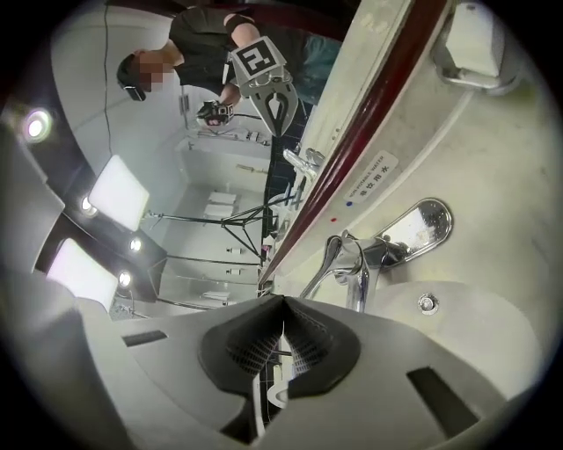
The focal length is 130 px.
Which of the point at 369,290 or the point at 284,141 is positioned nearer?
the point at 369,290

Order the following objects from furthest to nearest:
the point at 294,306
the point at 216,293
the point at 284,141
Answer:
the point at 284,141 > the point at 216,293 > the point at 294,306

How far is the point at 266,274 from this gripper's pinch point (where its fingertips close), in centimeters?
63.0

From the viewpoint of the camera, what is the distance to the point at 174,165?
137.4cm

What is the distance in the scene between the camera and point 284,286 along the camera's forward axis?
0.41 meters

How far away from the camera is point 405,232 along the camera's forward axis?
16.1cm

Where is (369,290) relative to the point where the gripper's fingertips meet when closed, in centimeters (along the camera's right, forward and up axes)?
(12.7, 4.8, -3.4)

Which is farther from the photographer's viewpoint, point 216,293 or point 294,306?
point 216,293

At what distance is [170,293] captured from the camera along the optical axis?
105.6 centimetres

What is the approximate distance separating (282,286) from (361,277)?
29.2 cm

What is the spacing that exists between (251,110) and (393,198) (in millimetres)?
2186

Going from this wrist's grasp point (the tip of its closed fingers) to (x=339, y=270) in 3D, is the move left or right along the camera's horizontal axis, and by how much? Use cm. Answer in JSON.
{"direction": "right", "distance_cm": 8.3}

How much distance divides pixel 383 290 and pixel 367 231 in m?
0.11

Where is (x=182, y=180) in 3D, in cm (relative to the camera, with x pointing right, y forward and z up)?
(-150.0, 164.4, 70.3)

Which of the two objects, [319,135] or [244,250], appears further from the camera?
[244,250]

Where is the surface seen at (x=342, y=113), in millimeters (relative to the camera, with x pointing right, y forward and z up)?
(191, 327, 366)

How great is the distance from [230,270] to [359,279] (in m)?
1.47

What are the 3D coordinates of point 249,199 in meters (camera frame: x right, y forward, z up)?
(-0.489, 1.873, 0.415)

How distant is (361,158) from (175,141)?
81.88 inches

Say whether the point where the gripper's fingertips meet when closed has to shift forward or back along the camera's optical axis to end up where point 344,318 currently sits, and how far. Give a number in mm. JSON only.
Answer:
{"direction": "back", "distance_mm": 44}

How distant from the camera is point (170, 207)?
1.46m

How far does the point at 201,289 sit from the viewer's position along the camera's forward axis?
121.2 cm

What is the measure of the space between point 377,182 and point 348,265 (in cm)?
13.9

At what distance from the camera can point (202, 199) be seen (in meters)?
1.68

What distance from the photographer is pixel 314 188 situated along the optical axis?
201 mm

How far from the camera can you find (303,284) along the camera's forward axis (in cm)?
39.1

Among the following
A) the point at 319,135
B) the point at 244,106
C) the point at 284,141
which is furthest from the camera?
the point at 284,141
